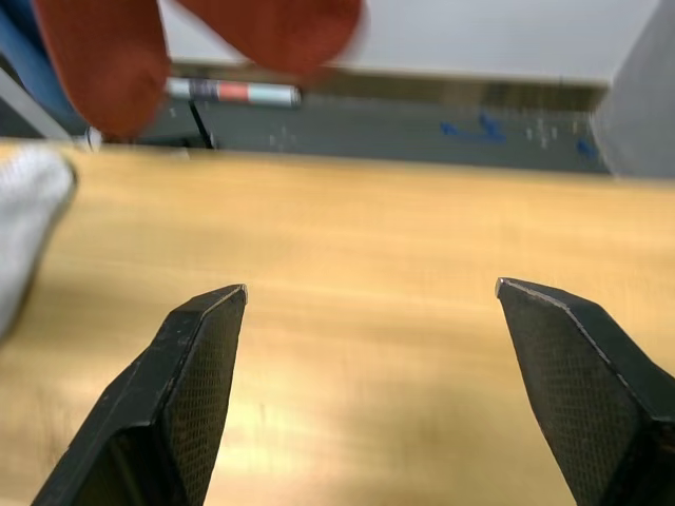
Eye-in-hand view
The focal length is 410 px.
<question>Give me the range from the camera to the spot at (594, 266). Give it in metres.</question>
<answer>0.254 m</answer>
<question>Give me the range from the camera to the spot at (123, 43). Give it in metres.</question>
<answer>0.244 m</answer>
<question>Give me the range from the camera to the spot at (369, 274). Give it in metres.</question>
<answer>0.264 m</answer>
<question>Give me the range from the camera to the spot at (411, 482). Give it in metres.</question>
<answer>0.208 m</answer>
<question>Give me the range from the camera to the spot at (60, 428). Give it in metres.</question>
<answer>0.242 m</answer>
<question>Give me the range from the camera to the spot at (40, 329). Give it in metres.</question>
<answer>0.270 m</answer>
